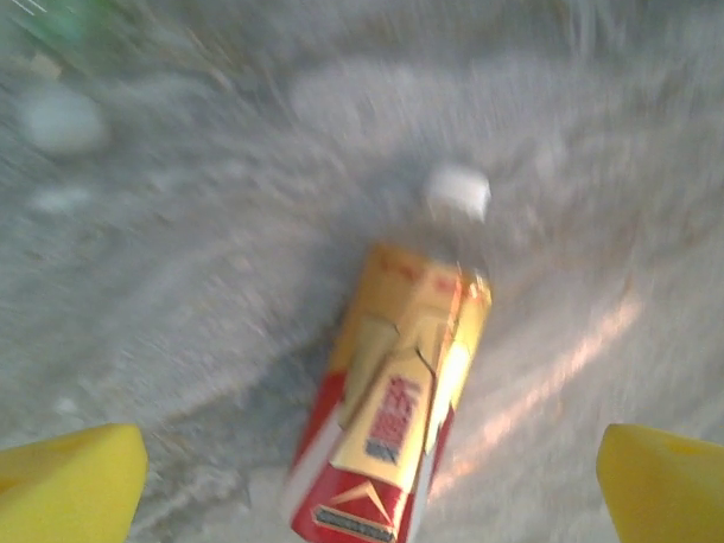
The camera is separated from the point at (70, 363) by 25.5 cm.
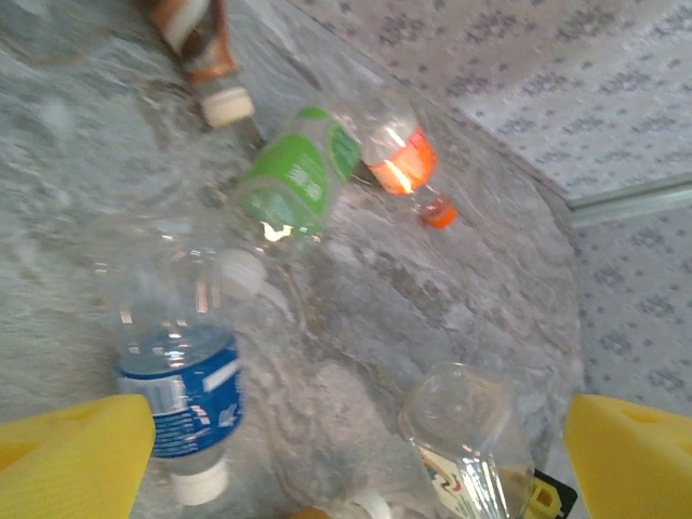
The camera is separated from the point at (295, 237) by 27.6 cm.
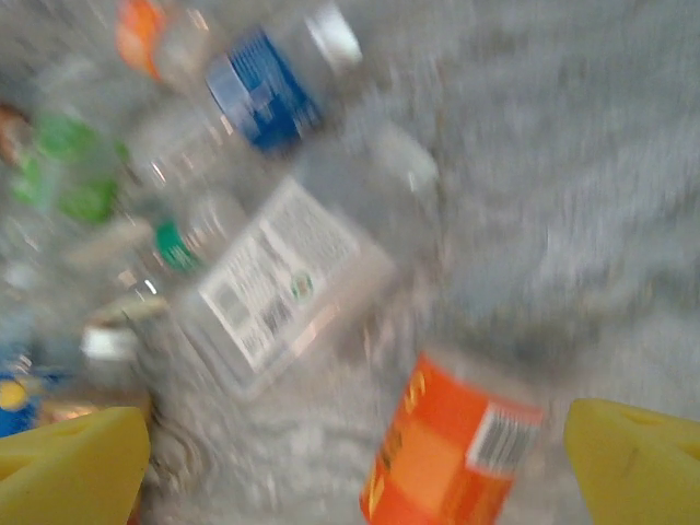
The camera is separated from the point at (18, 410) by 28.9 cm.
